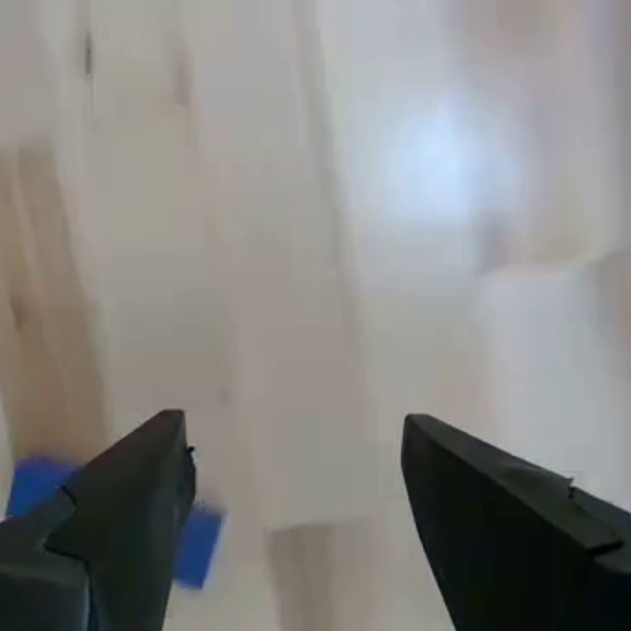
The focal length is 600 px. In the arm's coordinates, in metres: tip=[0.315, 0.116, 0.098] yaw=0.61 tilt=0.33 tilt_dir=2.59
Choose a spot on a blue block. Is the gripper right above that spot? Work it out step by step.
Blue block: at (41, 475)
Spot straight below the gripper: (311, 370)
Error right in the picture ≈ -0.095 m
Error up in the picture ≈ -0.038 m
Picture right, in the arm's axes = (cos(yaw), sin(yaw)) = (cos(0.61), sin(0.61)) = (0.820, 0.573)
Picture up, in the arm's axes = (-sin(yaw), cos(yaw)) = (-0.573, 0.820)
Move = error right * picture right + error up * picture up = -0.095 * (0.820, 0.573) + (-0.038) * (-0.573, 0.820) = (-0.056, -0.086) m
Target = tip + move = (0.315, 0.116) + (-0.056, -0.086) = (0.259, 0.030) m
Distance to move = sqrt((-0.056)^2 + (-0.086)^2) = 0.103 m
Lined up (within 0.02 m)? 0.103 >= 0.02, so no
